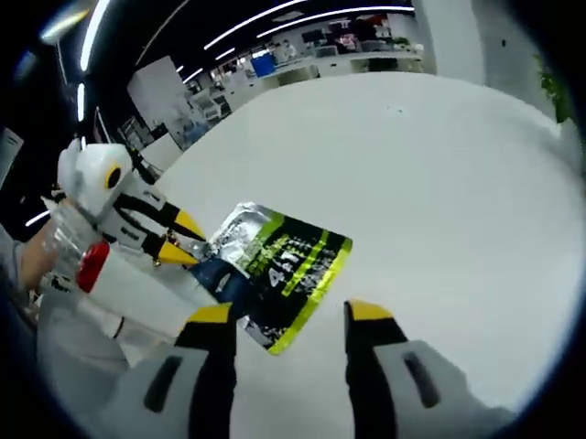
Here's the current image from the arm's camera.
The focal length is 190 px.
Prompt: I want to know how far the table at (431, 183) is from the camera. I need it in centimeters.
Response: It's 17.0 cm away.

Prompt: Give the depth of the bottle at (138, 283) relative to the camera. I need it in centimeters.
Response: I'd estimate 23.2 cm.

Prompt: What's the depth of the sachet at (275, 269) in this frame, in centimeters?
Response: 17.0 cm from the camera.

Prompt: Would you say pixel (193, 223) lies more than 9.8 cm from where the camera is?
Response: yep

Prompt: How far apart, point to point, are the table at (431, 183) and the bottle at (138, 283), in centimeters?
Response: ~44.1 cm

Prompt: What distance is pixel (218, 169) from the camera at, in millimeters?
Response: It's about 371 mm away.

